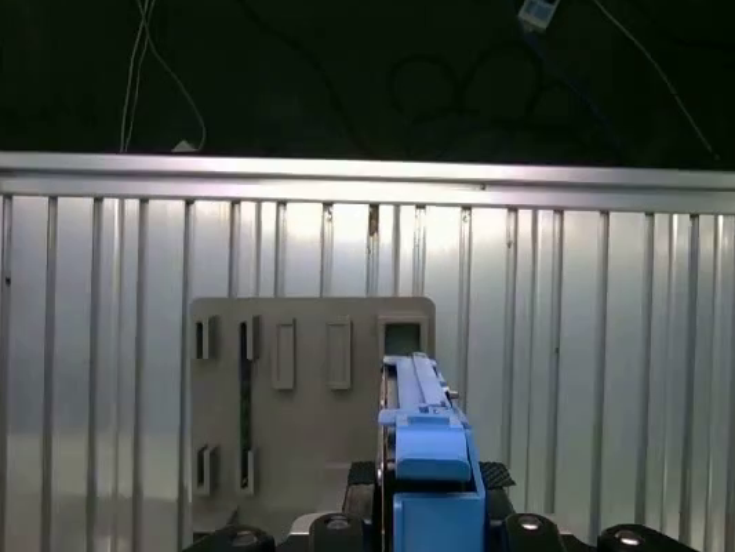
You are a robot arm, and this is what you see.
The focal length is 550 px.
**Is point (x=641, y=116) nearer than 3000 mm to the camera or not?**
Yes.

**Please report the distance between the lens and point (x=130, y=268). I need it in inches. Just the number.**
18.9

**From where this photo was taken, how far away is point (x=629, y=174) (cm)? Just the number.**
46.1

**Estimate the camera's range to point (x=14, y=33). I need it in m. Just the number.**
1.356

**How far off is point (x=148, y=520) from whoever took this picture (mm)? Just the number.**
481

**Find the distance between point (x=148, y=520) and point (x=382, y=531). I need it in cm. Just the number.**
42.8

